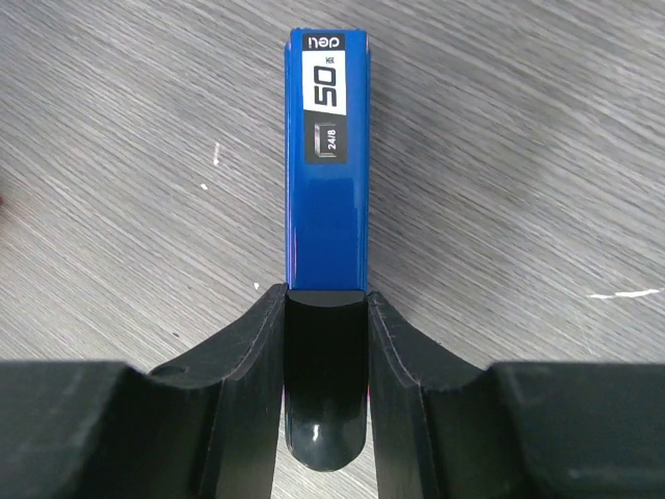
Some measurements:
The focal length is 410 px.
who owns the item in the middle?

Can't tell who owns it from a photo.

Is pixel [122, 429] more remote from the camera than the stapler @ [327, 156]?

No.

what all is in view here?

blue and black stapler, black gripper fingers, grey wood-grain surface

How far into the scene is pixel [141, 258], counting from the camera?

Approximately 222 millimetres.

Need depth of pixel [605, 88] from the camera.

Approximately 147 millimetres.

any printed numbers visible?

yes, 50 and 24/8

